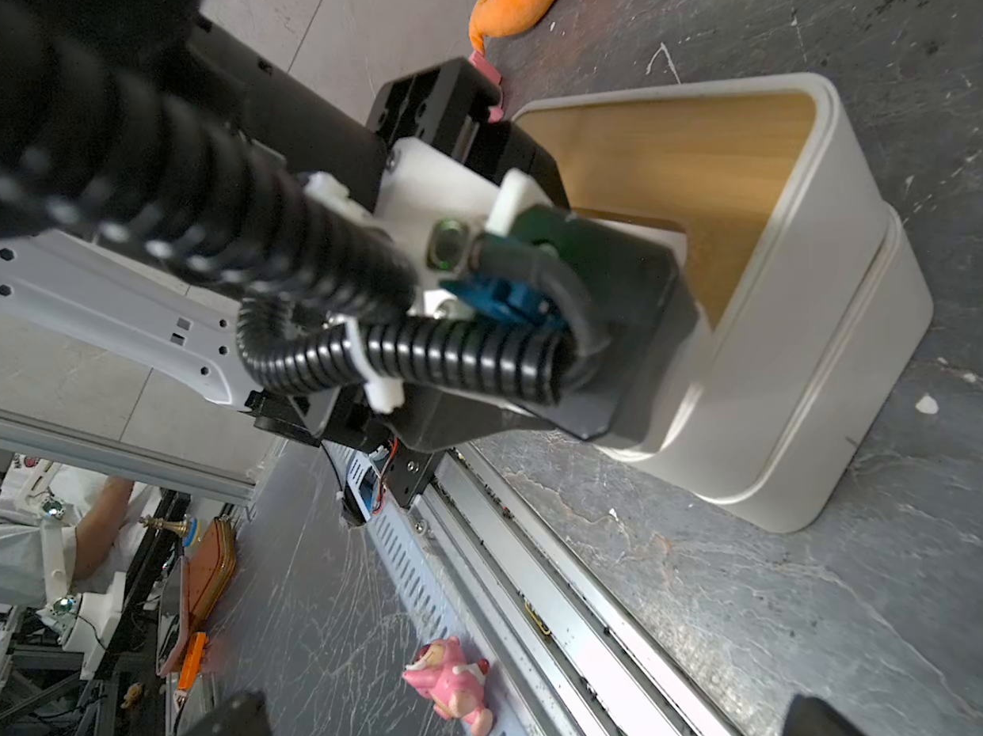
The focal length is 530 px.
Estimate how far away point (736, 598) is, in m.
0.24
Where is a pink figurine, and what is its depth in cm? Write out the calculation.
Pixel: (446, 680)
Edge pixels: (437, 713), (474, 663)
Size in the image = √((474 − 437)² + (713 − 663)²) = 62 px
Actual size ≈ 3.5 cm
Depth = focal length × actual size / size in the image = 530 × 3.5 / 62 = 29.9 cm
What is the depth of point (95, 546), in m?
1.05
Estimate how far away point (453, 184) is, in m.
0.14
